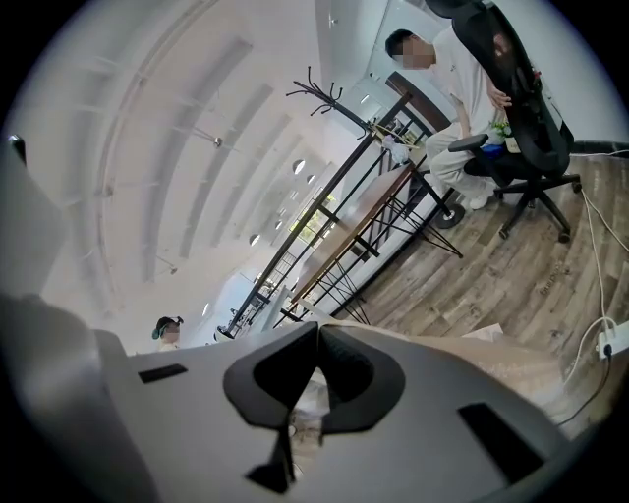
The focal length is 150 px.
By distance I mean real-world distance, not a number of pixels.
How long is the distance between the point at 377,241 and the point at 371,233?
11.3 cm

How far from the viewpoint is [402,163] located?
91.0cm

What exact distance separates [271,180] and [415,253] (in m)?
5.653

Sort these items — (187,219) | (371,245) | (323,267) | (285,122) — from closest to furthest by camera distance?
1. (323,267)
2. (371,245)
3. (187,219)
4. (285,122)

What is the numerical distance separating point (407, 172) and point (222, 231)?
595.0 cm

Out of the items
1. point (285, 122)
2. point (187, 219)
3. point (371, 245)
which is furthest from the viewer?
point (285, 122)

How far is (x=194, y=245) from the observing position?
4.102m

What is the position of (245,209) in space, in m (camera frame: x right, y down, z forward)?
(-2.787, -1.613, 5.290)

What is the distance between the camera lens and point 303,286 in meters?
0.898

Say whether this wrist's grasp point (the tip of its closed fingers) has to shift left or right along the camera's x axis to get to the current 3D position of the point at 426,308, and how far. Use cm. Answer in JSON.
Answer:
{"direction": "right", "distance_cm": 74.4}

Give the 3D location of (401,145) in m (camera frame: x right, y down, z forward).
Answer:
(0.588, -0.749, 0.846)

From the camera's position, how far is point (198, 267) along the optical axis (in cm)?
466.2

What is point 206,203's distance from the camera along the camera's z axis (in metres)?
3.615

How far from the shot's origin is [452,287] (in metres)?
0.764

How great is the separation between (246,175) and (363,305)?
16.190 feet

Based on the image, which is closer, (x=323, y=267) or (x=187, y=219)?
(x=323, y=267)

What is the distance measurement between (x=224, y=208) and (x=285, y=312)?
427.0cm

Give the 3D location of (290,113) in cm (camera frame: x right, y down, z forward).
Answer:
(-83.3, -417.7, 352.3)

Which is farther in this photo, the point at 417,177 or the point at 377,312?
the point at 377,312

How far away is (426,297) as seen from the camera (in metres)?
0.915

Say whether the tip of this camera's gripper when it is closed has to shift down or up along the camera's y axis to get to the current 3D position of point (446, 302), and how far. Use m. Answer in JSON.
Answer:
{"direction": "down", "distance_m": 0.265}

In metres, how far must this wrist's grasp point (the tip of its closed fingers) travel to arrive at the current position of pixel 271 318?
1.238

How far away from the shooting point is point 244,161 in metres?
3.767

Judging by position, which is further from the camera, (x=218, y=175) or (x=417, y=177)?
(x=218, y=175)

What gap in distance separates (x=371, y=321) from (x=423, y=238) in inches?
36.72

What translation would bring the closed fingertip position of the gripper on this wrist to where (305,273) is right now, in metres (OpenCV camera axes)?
(-0.087, 0.107, 0.978)

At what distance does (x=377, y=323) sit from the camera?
1.170m
